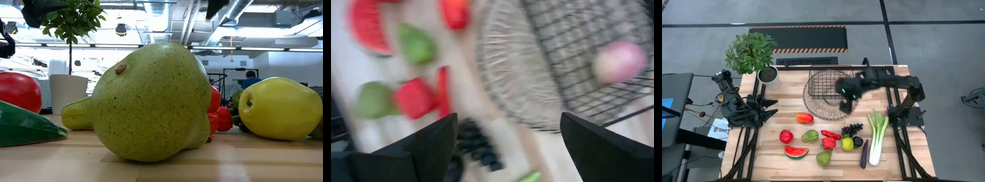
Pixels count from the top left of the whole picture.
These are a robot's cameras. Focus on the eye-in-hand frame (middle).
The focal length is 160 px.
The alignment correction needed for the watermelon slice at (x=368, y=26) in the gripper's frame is thirty centimetres to the left and seven centimetres up.
